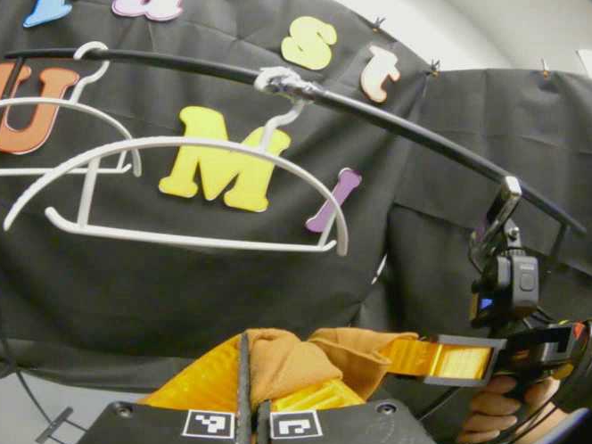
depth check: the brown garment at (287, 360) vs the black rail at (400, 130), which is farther the black rail
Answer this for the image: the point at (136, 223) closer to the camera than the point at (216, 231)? yes
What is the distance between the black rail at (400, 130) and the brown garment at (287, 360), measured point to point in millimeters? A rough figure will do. 194 mm
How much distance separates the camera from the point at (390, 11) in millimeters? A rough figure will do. 751 mm
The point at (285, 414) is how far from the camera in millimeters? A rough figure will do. 69 mm
